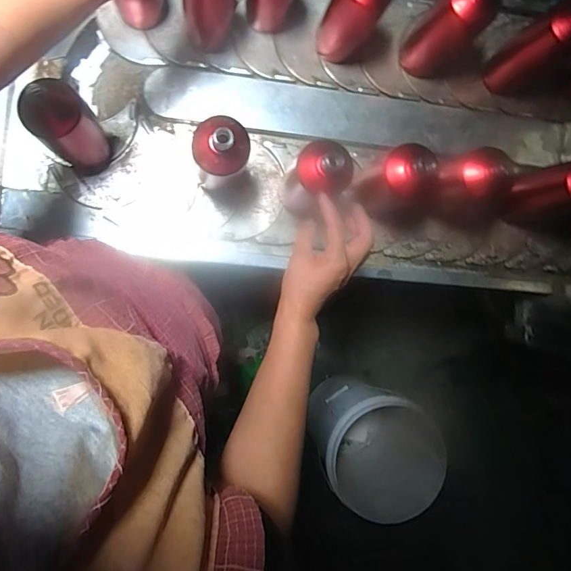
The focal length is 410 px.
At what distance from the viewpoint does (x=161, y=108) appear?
666 mm

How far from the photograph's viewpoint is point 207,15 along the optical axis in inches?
24.96

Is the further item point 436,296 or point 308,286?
point 436,296

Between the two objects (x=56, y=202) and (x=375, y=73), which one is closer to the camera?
(x=56, y=202)

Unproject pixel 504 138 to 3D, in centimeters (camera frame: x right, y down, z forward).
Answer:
(40.0, -27.1, 77.6)

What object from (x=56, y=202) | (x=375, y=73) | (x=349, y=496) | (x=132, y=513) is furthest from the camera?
(x=349, y=496)

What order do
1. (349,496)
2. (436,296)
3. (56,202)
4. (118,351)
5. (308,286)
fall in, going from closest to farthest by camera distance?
1. (118,351)
2. (308,286)
3. (56,202)
4. (349,496)
5. (436,296)

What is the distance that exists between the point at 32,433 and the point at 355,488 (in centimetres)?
126.5

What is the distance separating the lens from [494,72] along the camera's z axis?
0.753 meters

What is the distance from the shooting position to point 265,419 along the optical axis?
423 millimetres

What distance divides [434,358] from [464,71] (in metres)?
0.980

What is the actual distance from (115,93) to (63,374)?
59.3cm

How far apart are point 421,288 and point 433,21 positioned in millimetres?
919

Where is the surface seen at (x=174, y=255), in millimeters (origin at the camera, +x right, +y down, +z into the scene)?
(-187, -52, 682)

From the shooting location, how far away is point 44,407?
0.222m

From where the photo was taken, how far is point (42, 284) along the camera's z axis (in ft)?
0.897

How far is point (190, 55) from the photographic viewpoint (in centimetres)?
68.3

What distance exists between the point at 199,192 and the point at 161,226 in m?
0.088

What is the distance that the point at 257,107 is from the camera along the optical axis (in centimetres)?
70.0

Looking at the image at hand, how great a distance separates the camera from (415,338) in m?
1.480

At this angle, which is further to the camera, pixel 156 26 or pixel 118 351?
pixel 156 26

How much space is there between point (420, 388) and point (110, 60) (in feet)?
4.742

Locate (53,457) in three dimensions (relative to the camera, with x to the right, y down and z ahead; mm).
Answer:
(-114, 84, 202)
